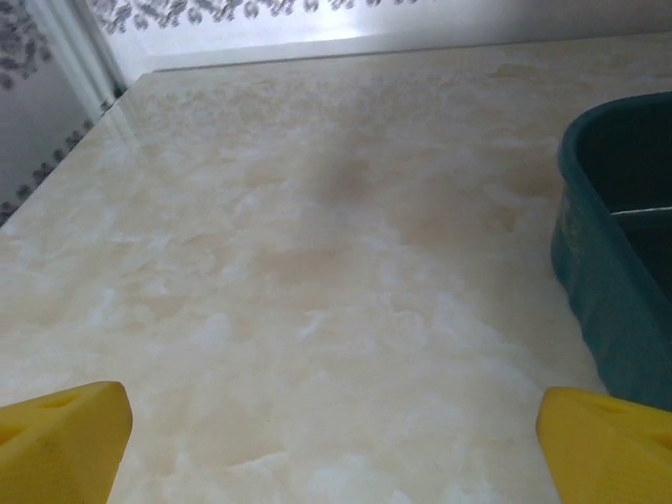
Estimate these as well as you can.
For the teal bin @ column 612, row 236, what's the left/right correction for the gripper? Roughly 85 mm to the right.
Forward gap along the approach axis between gripper tips and the teal bin? 46 mm along the approach axis.
